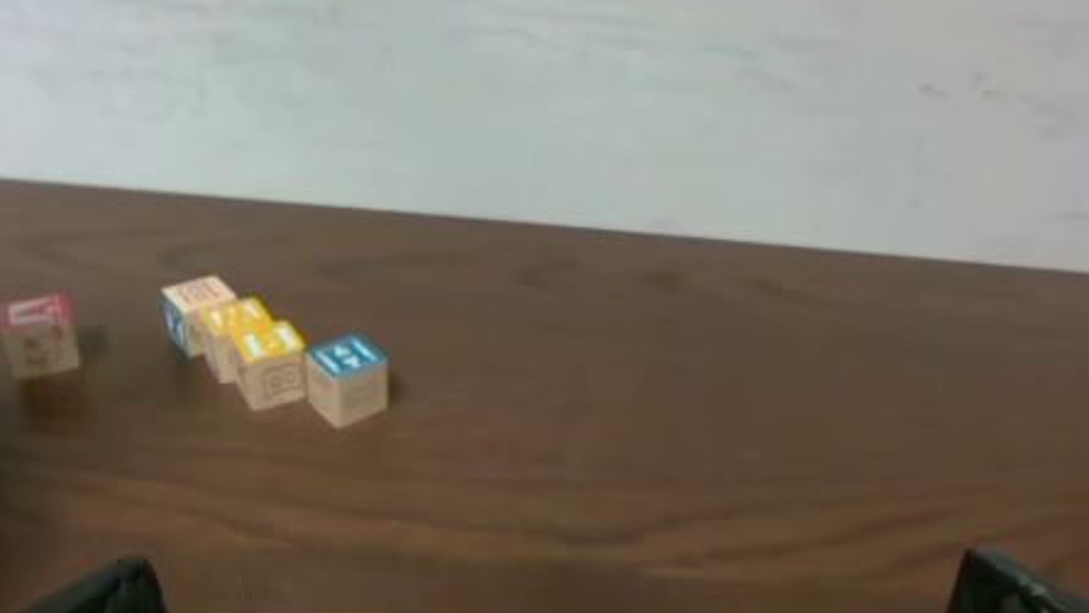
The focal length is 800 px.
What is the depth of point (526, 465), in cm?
37.3
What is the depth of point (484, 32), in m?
0.55
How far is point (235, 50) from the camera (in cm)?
55.7
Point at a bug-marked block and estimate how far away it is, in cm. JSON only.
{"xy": [347, 367], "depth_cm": 37.7}
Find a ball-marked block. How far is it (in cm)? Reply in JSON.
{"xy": [201, 294], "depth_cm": 42.2}
